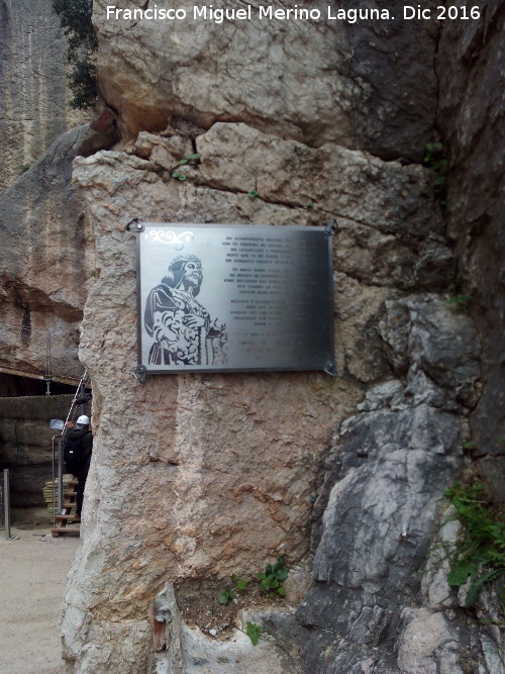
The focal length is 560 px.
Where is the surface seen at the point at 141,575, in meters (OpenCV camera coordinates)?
(-0.58, 1.24, 2.91)

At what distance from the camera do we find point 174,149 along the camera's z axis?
325cm

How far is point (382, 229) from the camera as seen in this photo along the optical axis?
10.9ft

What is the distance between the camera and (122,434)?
2.99 m

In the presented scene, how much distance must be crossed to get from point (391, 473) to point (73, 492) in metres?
5.92

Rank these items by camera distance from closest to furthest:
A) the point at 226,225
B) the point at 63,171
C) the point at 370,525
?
the point at 370,525 < the point at 226,225 < the point at 63,171

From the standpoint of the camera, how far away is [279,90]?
330 cm

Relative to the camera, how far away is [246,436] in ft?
10.2

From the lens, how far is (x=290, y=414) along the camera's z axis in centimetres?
318

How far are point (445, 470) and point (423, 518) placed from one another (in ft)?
0.89

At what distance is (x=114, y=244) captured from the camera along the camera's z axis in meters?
3.12

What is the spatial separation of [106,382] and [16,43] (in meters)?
10.2

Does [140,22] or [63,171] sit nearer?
[140,22]

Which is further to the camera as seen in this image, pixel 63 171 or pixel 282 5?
pixel 63 171

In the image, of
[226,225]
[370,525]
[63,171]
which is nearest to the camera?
[370,525]

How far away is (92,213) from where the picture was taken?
314 cm

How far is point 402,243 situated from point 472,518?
1.65 m

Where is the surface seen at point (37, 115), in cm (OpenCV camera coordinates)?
(-415, -428, 1078)

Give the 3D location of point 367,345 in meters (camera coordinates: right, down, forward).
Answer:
(0.68, 0.05, 3.29)

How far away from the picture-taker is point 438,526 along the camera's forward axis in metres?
2.49

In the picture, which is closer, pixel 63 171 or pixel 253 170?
pixel 253 170

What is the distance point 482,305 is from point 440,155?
1086mm

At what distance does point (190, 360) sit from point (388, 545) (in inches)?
53.3
